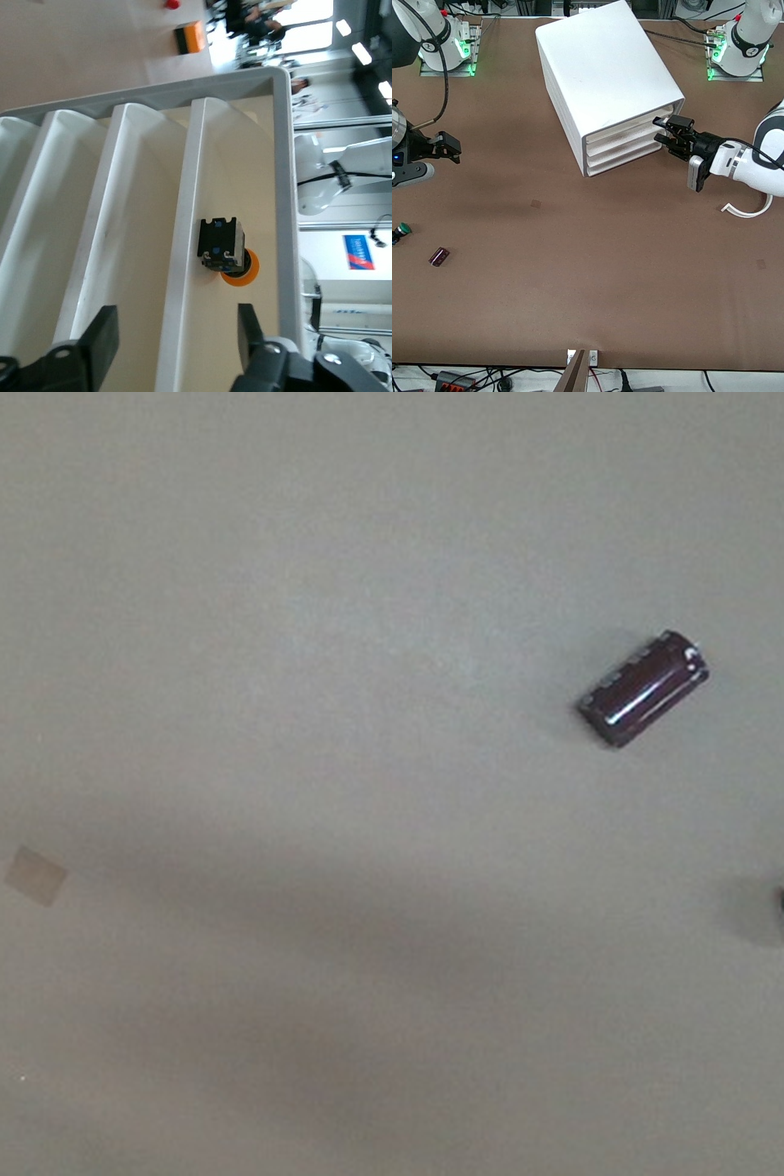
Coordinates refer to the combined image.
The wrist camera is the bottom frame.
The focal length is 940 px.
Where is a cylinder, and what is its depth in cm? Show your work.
Position in the image: (647, 690)
Opposite edges: (623, 662), (664, 712)
Size in pixels = sqrt((664 - 623)**2 + (712 - 662)**2) = 65 px
Actual size ~ 3.0 cm
Depth = focal length * actual size / size in pixels = 940 * 3.0 / 65 = 43.4 cm
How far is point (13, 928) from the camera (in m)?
0.51
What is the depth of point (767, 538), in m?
0.43
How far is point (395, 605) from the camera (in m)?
0.46
